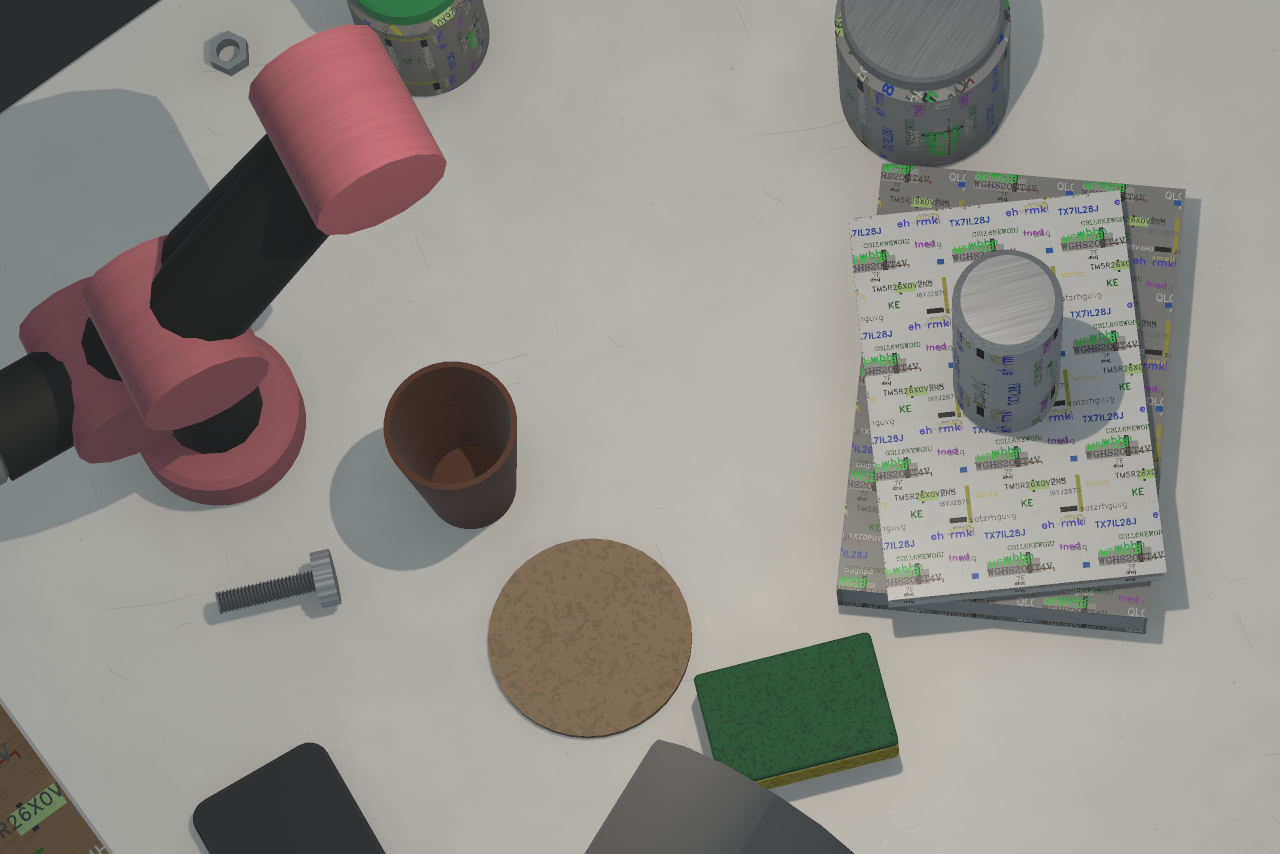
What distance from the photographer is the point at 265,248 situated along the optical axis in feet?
7.462

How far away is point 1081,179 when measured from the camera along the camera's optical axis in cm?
252.2

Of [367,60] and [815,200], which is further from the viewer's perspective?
[815,200]

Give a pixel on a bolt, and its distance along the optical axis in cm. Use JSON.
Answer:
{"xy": [288, 587], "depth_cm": 246.5}

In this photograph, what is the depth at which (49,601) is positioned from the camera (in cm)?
249.2

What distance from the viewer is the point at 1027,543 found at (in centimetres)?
242.0

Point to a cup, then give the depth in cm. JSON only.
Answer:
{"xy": [456, 441], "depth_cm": 248.9}

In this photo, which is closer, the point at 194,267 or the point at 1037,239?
the point at 194,267

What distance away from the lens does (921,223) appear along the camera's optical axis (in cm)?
247.3

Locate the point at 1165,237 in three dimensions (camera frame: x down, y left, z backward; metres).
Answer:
(-0.096, -0.267, -2.477)

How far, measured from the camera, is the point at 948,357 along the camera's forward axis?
245.1 cm

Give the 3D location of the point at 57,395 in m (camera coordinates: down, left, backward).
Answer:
(-0.016, 0.288, -2.409)

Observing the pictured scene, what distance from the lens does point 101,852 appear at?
3.281m

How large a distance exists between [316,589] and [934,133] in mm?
389

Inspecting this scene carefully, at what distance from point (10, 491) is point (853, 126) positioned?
0.474 m

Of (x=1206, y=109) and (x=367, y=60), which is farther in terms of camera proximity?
(x=1206, y=109)

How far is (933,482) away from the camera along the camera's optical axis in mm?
2432

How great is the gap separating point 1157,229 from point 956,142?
0.112 meters

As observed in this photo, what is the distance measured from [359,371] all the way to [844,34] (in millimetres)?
310
